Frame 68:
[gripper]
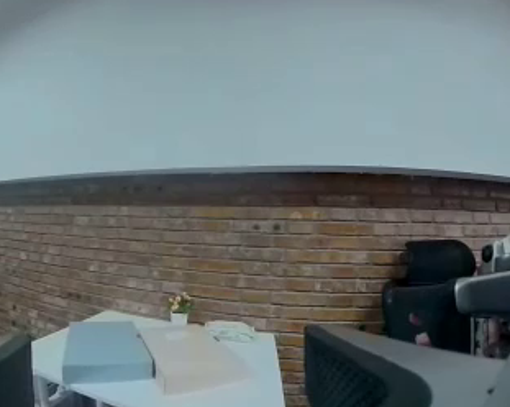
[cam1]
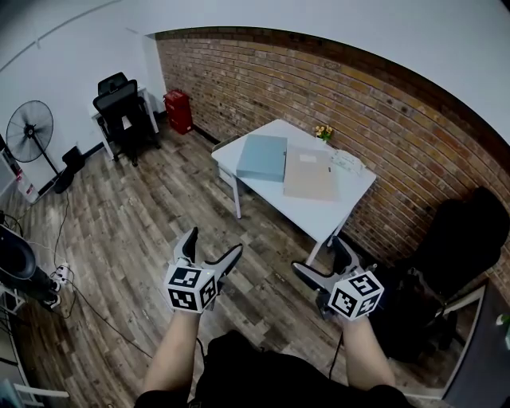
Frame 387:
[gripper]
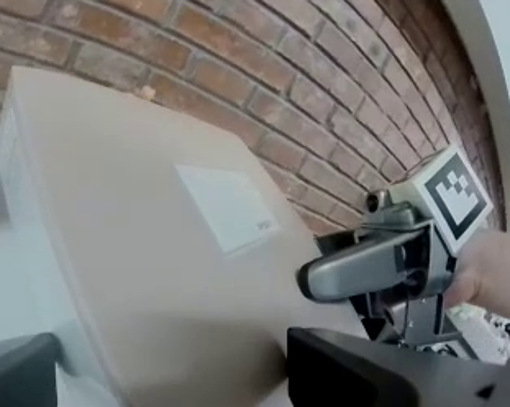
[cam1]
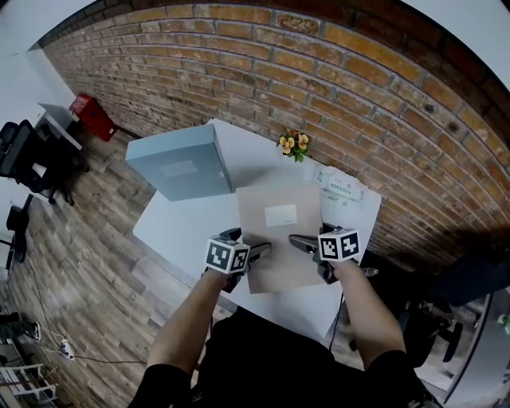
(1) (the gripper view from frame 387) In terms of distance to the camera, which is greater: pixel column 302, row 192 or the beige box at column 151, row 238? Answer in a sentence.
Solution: Pixel column 302, row 192, it's more distant.
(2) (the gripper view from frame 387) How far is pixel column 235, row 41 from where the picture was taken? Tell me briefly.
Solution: Depth: 38.5 cm.
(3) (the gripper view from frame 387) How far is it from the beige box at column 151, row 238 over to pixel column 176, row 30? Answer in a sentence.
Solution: The distance is about 39.6 cm.
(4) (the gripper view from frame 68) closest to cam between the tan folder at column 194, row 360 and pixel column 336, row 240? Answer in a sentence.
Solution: The closer one is the tan folder at column 194, row 360.
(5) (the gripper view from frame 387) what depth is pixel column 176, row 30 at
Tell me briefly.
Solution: Maybe 33.6 cm.
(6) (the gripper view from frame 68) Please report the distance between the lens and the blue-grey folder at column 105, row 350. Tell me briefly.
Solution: Depth: 54.0 cm.
